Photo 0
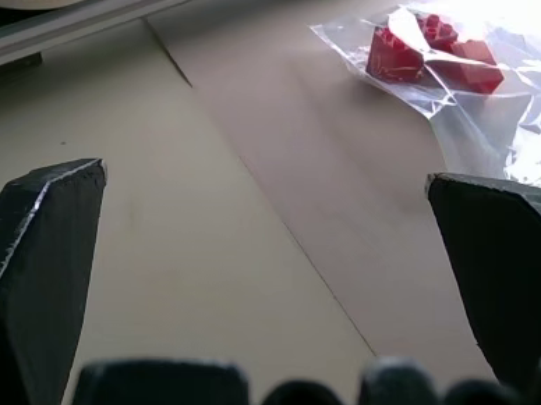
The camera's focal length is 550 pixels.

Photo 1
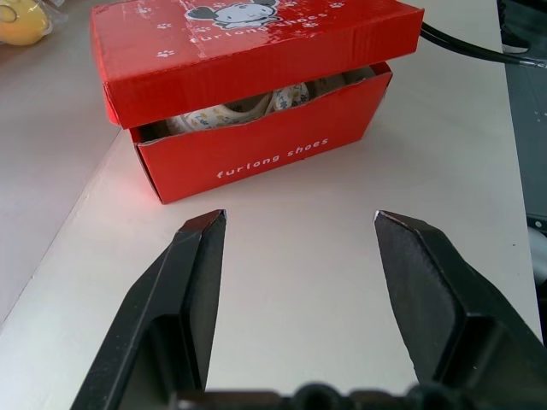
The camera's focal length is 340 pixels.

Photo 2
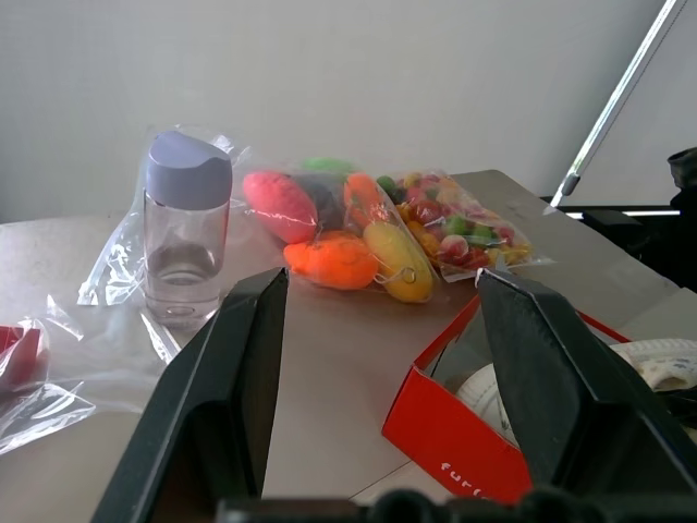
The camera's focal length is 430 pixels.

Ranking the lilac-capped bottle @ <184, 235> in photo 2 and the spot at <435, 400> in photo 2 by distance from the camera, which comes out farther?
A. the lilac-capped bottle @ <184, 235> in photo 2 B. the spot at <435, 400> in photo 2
A. the lilac-capped bottle @ <184, 235> in photo 2
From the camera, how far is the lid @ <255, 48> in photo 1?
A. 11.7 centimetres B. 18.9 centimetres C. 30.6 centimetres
B. 18.9 centimetres
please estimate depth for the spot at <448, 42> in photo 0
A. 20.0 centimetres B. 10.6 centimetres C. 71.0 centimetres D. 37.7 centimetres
D. 37.7 centimetres
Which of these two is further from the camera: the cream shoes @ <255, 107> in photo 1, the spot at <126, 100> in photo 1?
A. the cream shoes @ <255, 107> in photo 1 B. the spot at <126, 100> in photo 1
A. the cream shoes @ <255, 107> in photo 1
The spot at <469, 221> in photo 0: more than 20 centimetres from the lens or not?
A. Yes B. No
B. No
